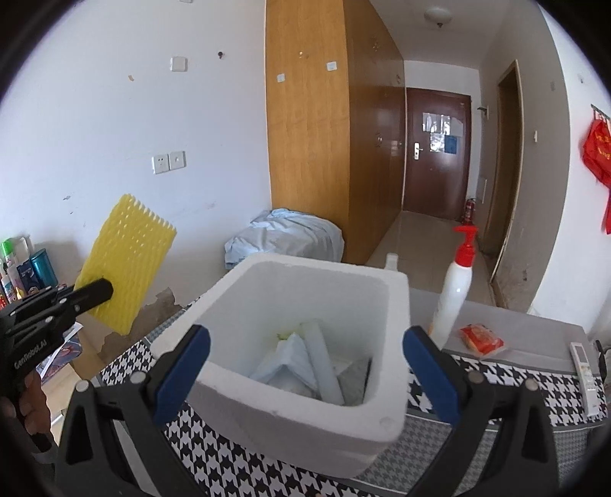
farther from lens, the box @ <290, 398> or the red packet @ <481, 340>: red packet
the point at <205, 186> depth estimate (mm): 1130
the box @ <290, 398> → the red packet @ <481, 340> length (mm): 347
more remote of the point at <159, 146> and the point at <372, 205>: point at <372, 205>
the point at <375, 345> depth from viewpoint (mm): 220
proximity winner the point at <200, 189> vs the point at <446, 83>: point at <200, 189>
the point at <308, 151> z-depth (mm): 1339
